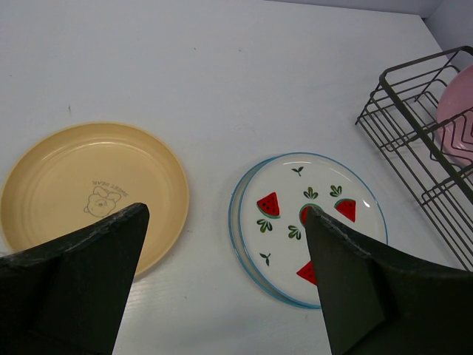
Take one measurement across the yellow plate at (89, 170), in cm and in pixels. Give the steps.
True size ≈ 19.7 cm
Edges: (9, 175), (187, 210)
Size in pixels = √((187 - 9)² + (210 - 175)²) = 181 px
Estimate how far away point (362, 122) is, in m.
0.510
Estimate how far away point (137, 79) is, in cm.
43.2
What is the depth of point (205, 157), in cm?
40.5
